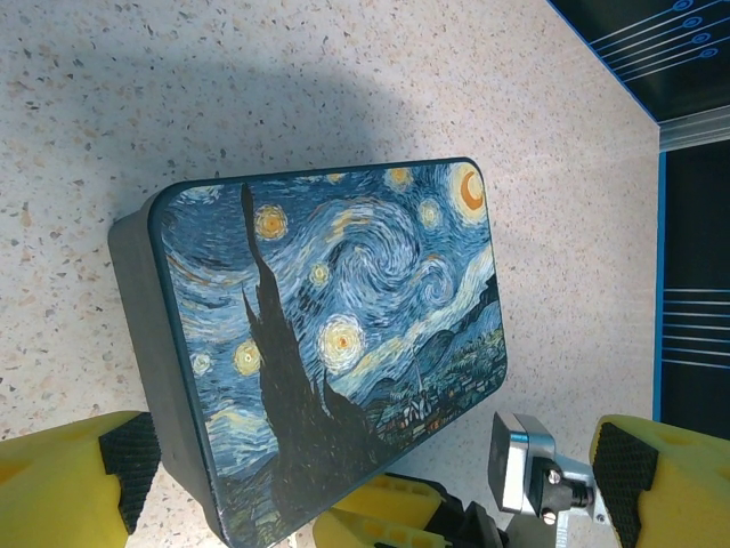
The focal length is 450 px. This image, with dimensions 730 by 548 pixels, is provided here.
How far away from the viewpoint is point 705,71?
22.95 inches

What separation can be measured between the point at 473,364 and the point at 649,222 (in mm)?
562

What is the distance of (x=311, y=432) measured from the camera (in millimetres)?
167

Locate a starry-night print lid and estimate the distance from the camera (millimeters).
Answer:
(342,343), 177 millimeters

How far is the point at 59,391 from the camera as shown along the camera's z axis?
0.177 m

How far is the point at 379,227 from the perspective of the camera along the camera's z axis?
190 mm

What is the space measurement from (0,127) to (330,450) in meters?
0.176

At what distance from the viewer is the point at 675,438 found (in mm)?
76

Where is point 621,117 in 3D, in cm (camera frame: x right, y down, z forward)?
(33.9, -20.6, 58.1)

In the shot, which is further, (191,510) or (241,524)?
(191,510)

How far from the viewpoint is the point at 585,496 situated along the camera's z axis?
0.672 feet

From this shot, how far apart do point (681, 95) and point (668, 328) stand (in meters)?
0.350

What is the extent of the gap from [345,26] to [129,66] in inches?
5.44

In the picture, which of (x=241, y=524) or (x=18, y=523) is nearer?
(x=18, y=523)

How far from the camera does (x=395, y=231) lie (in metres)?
0.196

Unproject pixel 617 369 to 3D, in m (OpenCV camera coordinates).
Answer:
(0.318, 0.121, 0.554)

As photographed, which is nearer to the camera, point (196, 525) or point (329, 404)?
point (329, 404)

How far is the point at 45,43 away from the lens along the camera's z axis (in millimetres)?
176
